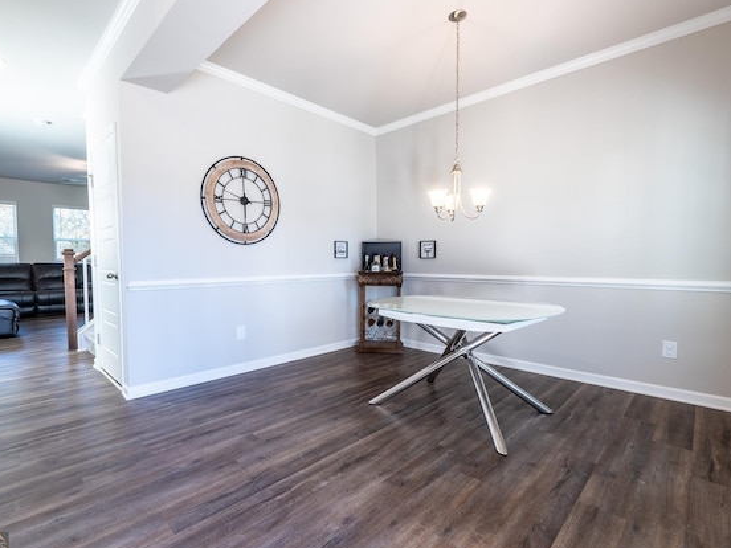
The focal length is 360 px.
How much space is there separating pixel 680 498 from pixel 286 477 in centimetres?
170

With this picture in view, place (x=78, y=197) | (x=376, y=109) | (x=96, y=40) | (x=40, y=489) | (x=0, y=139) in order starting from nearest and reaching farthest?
(x=40, y=489), (x=96, y=40), (x=376, y=109), (x=0, y=139), (x=78, y=197)

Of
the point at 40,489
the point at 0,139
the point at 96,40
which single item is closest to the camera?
the point at 40,489

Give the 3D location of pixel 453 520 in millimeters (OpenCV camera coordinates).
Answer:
(338, 964, 1400)

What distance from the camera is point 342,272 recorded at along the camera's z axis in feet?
13.2

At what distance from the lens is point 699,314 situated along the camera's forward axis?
2557mm

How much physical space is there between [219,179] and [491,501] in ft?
9.29

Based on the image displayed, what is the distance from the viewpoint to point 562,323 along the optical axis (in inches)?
122

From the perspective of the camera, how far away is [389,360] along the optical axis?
3553 millimetres

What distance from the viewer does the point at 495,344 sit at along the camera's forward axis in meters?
3.44

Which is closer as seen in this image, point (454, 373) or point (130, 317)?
point (130, 317)

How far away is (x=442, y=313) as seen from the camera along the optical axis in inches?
80.1

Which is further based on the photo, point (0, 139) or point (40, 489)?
point (0, 139)

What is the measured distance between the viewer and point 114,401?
2452 millimetres

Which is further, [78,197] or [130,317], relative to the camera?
[78,197]

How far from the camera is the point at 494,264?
343 centimetres

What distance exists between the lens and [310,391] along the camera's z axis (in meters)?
2.71

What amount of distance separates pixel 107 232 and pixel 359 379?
7.78 feet

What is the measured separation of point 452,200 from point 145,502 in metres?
2.68

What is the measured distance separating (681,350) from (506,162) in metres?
1.95

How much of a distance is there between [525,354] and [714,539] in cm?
196

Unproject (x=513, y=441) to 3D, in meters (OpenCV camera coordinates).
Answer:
(0.82, 0.94, 2.02)

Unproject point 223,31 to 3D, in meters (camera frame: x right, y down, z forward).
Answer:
(-0.81, -1.37, 1.99)
